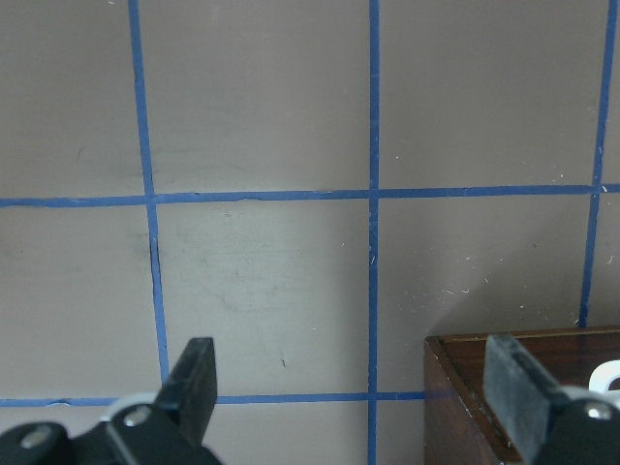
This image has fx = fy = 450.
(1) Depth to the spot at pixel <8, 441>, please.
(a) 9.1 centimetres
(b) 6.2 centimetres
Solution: a
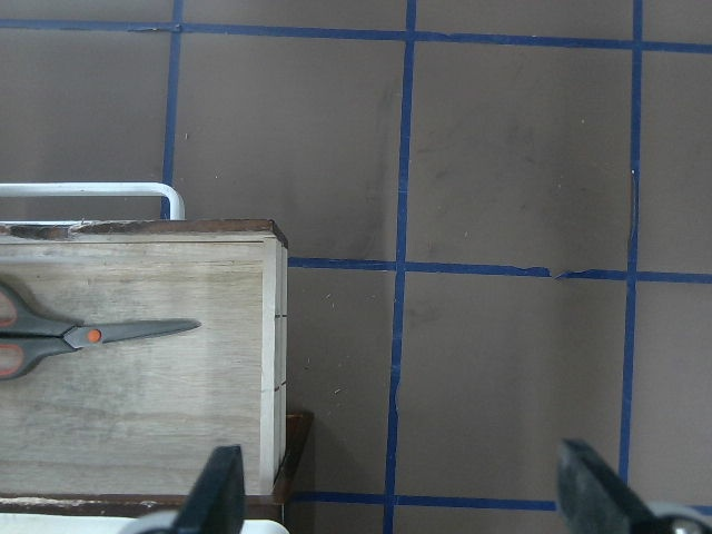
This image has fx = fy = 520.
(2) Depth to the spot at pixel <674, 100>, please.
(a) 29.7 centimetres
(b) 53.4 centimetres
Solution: b
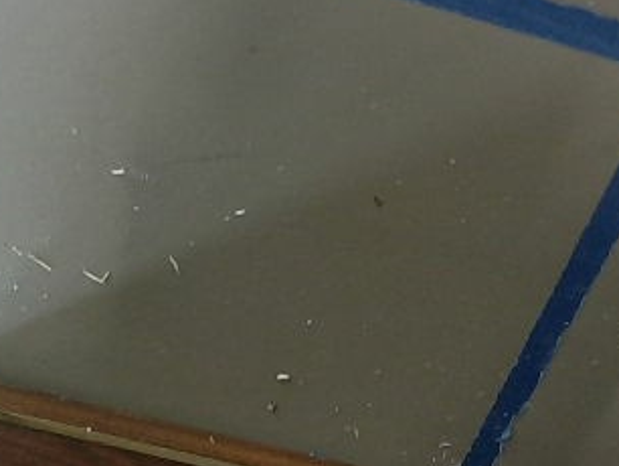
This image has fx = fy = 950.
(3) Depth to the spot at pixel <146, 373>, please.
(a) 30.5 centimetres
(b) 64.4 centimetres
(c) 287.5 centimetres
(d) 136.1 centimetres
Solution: a
